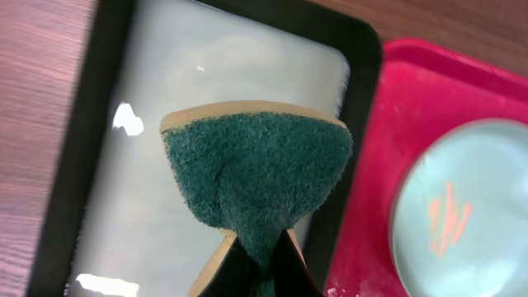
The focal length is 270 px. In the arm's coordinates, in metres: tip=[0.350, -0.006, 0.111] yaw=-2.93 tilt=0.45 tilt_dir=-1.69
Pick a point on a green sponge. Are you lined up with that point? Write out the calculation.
Green sponge: pixel (256, 165)
Going straight down, the gripper lands at: (261, 244)
Error right in the image ≈ -0.003 m
Error up in the image ≈ 0.028 m
Image right, in the arm's axes = (cos(yaw), sin(yaw)) = (cos(-2.93), sin(-2.93)) = (-0.978, -0.210)
Image up, in the arm's axes = (-sin(yaw), cos(yaw)) = (0.210, -0.978)
Move = error right × image right + error up × image up = -0.003 × (-0.978, -0.210) + 0.028 × (0.210, -0.978) = (0.009, -0.027) m
Goal = tip + move = (0.350, -0.006) + (0.009, -0.027) = (0.359, -0.033) m
Length of the move = √(0.009² + (-0.027)²) = 0.028 m
Lined up (within 0.02 m)? 0.028 ≥ 0.02, so no
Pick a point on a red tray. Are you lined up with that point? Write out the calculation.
Red tray: pixel (388, 115)
Going straight down, the gripper lands at: (261, 244)
Error right in the image ≈ 0.129 m
Error up in the image ≈ 0.059 m
Image right, in the arm's axes = (cos(yaw), sin(yaw)) = (cos(-2.93), sin(-2.93)) = (-0.978, -0.210)
Image up, in the arm's axes = (-sin(yaw), cos(yaw)) = (0.210, -0.978)
Move = error right × image right + error up × image up = 0.129 × (-0.978, -0.210) + 0.059 × (0.210, -0.978) = (-0.114, -0.085) m
Goal = tip + move = (0.350, -0.006) + (-0.114, -0.085) = (0.236, -0.091) m
Length of the move = √((-0.114)² + (-0.085)²) = 0.142 m
Lined up (within 0.02 m)? 0.142 ≥ 0.02, so no
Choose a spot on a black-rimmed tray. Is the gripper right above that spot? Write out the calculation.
Black-rimmed tray: pixel (141, 91)
Going straight down, the gripper lands at: (261, 244)
Error right in the image ≈ -0.074 m
Error up in the image ≈ 0.073 m
Image right, in the arm's axes = (cos(yaw), sin(yaw)) = (cos(-2.93), sin(-2.93)) = (-0.978, -0.210)
Image up, in the arm's axes = (-sin(yaw), cos(yaw)) = (0.210, -0.978)
Move = error right × image right + error up × image up = -0.074 × (-0.978, -0.210) + 0.073 × (0.210, -0.978) = (0.088, -0.056) m
Goal = tip + move = (0.350, -0.006) + (0.088, -0.056) = (0.438, -0.062) m
Length of the move = √(0.088² + (-0.056)²) = 0.104 m
Lined up (within 0.02 m)? 0.104 ≥ 0.02, so no
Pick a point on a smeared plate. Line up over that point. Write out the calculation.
Smeared plate: pixel (462, 205)
Going straight down, the gripper lands at: (261, 244)
Error right in the image ≈ 0.209 m
Error up in the image ≈ -0.023 m (as if seen from straight overhead; perspective puts the point's pixel above the landing spot)
Image right, in the arm's axes = (cos(yaw), sin(yaw)) = (cos(-2.93), sin(-2.93)) = (-0.978, -0.210)
Image up, in the arm's axes = (-sin(yaw), cos(yaw)) = (0.210, -0.978)
Move = error right × image right + error up × image up = 0.209 × (-0.978, -0.210) + (-0.023) × (0.210, -0.978) = (-0.209, -0.021) m
Goal = tip + move = (0.350, -0.006) + (-0.209, -0.021) = (0.141, -0.027) m
Length of the move = √((-0.209)² + (-0.021)²) = 0.210 m
Lined up already (within 0.02 m)? 0.210 ≥ 0.02, so no
